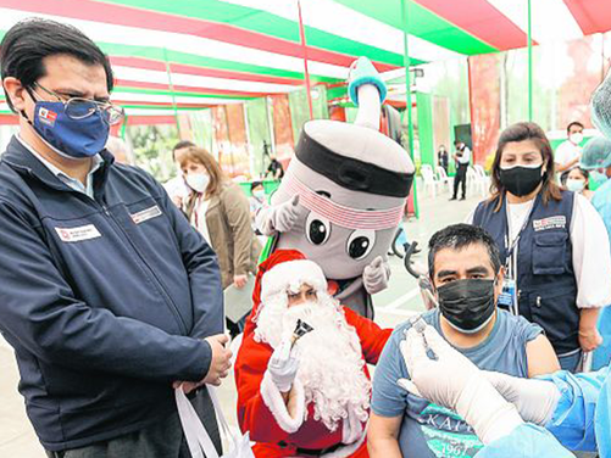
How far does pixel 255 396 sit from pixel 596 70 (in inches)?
238

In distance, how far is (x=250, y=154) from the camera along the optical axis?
30.8 ft

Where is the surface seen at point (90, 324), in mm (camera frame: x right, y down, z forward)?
(-498, 222, 1031)

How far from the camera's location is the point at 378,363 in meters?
1.40

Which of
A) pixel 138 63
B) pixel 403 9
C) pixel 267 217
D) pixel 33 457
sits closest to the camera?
pixel 267 217

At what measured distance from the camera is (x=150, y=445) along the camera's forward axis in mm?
1213

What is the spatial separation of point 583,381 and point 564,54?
5.71 meters

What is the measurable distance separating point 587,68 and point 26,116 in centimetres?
627

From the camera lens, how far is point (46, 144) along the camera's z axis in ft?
3.83

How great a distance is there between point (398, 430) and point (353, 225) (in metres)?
0.75

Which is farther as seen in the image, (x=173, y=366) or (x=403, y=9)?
(x=403, y=9)

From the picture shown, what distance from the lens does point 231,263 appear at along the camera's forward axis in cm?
315

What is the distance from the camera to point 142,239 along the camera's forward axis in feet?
4.05

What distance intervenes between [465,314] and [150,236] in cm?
93

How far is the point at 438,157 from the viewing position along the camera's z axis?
482cm

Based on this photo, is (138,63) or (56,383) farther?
(138,63)

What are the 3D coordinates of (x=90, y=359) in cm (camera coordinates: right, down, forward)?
(-50, 31, 104)

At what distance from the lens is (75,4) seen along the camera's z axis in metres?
3.78

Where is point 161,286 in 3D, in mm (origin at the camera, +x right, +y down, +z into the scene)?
(-395, 159, 1219)

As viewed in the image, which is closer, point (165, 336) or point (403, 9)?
point (165, 336)

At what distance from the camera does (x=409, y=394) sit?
134 cm

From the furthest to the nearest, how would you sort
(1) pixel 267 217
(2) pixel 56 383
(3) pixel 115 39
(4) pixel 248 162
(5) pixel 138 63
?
(4) pixel 248 162
(5) pixel 138 63
(3) pixel 115 39
(1) pixel 267 217
(2) pixel 56 383

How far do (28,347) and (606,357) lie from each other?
2663 mm
